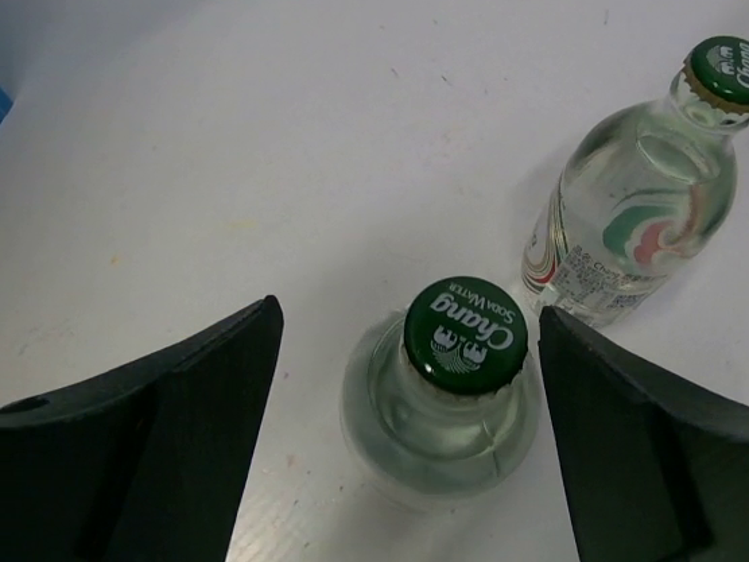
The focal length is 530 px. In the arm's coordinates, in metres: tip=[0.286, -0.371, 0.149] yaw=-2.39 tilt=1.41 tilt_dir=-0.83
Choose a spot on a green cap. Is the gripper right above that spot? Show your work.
Green cap: at (465, 326)
Where the gripper would land: (396, 422)
Gap right in the image ≈ 0.011 m
Gap up in the image ≈ -0.017 m, ignoring height (the point only appears above the landing spot because of the viewpoint)
Image right, in the arm's axes = (cos(yaw), sin(yaw)) = (cos(-2.39), sin(-2.39)) = (-0.731, -0.683)
Image up, in the arm's axes = (-sin(yaw), cos(yaw)) = (0.683, -0.731)
Move = gap right × image right + gap up × image up = 0.011 × (-0.731, -0.683) + (-0.017) × (0.683, -0.731) = (-0.020, 0.005) m
New position = tip + move = (0.286, -0.371) + (-0.020, 0.005) = (0.266, -0.366) m
Length of the move = √((-0.020)² + 0.005²) = 0.021 m
Lined up (within 0.02 m)? 0.021 ≥ 0.02, so no
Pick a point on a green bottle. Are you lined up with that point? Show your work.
Green bottle: at (644, 189)
Where the gripper would land: (396, 422)
Gap right in the image ≈ 0.081 m
Gap up in the image ≈ 0.053 m
Image right, in the arm's axes = (cos(yaw), sin(yaw)) = (cos(-2.39), sin(-2.39)) = (-0.731, -0.683)
Image up, in the arm's axes = (-sin(yaw), cos(yaw)) = (0.683, -0.731)
Move = gap right × image right + gap up × image up = 0.081 × (-0.731, -0.683) + 0.053 × (0.683, -0.731) = (-0.023, -0.094) m
New position = tip + move = (0.286, -0.371) + (-0.023, -0.094) = (0.263, -0.465) m
Length of the move = √((-0.023)² + (-0.094)²) = 0.097 m
Lined up (within 0.02 m)? 0.097 ≥ 0.02, so no
